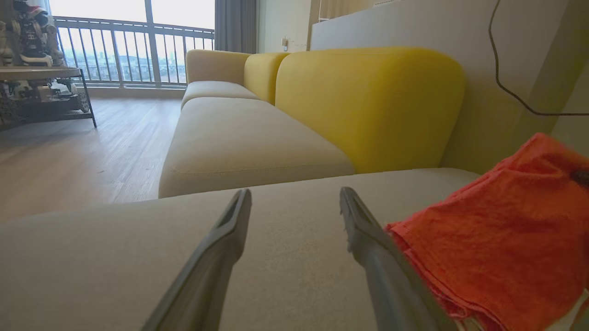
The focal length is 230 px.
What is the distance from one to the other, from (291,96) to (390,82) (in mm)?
768

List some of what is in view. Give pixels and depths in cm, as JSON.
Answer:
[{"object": "low rack", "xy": [46, 91], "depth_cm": 199.4}]

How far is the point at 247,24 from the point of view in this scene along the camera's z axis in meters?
3.183

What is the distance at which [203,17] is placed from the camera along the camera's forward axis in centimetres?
315.8

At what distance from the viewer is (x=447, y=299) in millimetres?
211

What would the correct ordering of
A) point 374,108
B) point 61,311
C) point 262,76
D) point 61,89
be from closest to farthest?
point 61,311 → point 374,108 → point 262,76 → point 61,89

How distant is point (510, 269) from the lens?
0.208m

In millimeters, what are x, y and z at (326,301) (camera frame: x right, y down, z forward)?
(31, 124, 219)

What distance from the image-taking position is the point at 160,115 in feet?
7.631

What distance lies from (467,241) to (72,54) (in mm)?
4402

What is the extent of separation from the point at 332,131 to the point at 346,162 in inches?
8.47

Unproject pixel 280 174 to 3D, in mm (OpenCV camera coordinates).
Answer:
(-42, -1, 631)

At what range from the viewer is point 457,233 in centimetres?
23.4

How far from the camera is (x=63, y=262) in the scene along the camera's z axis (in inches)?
9.37

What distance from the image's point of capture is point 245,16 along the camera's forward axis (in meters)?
3.138

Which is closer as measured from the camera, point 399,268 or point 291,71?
point 399,268

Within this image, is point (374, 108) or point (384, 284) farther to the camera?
point (374, 108)

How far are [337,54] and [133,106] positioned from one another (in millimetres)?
2673
